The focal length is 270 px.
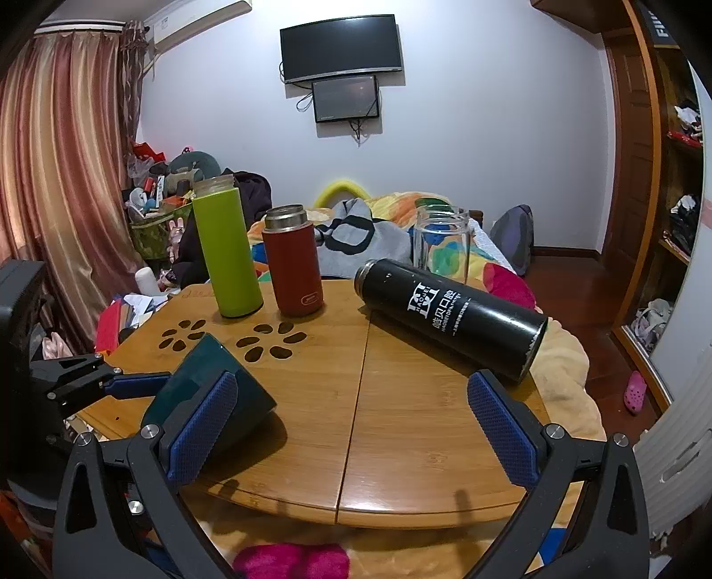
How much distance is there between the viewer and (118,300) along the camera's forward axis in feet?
2.355

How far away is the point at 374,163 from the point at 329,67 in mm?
719

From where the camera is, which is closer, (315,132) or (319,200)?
(315,132)

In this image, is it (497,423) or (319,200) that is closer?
(497,423)

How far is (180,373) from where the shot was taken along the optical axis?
142mm

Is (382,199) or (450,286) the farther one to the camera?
(382,199)

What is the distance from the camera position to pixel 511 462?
66 millimetres

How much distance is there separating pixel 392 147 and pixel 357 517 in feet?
5.983

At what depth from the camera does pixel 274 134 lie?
1584 millimetres

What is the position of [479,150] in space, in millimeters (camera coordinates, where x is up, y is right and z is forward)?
(953, 854, 1486)

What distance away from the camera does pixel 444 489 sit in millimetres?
136

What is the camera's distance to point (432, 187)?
5.496 ft

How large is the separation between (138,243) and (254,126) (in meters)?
1.204

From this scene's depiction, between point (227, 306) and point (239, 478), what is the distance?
234 mm

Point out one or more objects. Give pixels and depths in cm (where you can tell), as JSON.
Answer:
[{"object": "green bottle", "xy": [227, 254], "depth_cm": 31.1}, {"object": "red flask", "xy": [294, 263], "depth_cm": 30.2}, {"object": "black flask", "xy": [450, 321], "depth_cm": 22.3}, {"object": "glass jar", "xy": [441, 241]}]

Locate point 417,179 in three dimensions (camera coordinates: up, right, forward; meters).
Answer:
(0.763, 0.443, 1.659)

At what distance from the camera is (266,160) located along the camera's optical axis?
5.538 ft

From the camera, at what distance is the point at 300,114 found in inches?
59.10
